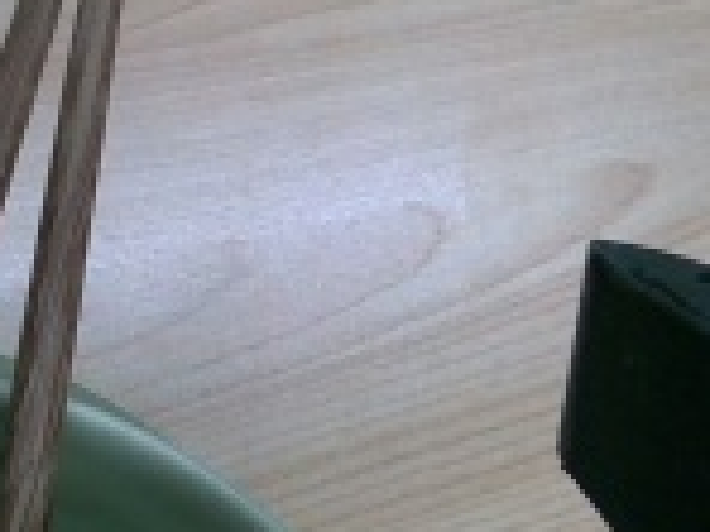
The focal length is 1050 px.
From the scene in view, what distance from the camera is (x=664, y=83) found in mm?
246

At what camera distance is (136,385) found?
0.18 m

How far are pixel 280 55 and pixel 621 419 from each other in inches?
5.21

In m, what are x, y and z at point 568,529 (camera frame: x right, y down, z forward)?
(0.036, 0.046, 0.197)

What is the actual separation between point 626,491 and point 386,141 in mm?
125

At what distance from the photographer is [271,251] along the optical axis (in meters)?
0.20

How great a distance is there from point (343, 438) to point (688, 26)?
0.434 feet

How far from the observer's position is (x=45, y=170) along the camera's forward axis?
185 millimetres

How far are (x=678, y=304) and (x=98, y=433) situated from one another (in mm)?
54

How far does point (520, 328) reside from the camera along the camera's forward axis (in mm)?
209

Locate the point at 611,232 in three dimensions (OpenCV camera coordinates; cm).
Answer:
(4.9, -0.7, 22.5)

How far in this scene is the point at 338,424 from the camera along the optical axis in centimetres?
18.8

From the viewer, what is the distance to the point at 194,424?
0.584 feet

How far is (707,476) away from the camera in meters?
0.09

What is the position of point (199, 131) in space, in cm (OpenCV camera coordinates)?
(-3.0, -2.6, 19.9)

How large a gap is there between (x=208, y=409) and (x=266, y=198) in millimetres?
43

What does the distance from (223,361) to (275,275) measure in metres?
0.02

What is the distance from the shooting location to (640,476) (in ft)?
0.32
